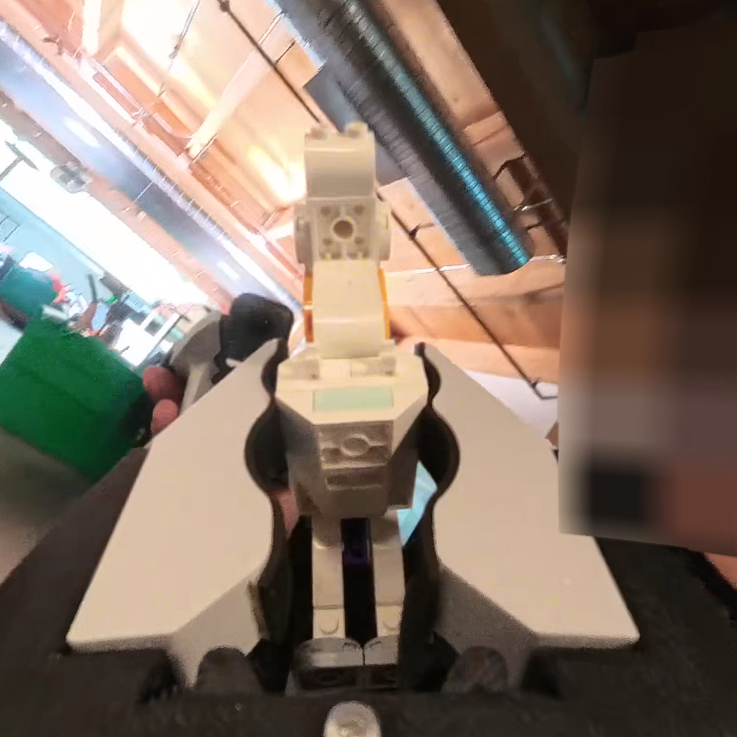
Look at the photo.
**Let me know the depth of the point at (243, 50).**
I'd estimate 4.03 m.

**how far away is the point at (264, 682) from the camera in this shot**
Roughly 0.14 m.

**Give me the range from the camera to the point at (473, 100).**
The depth is 3.23 m.

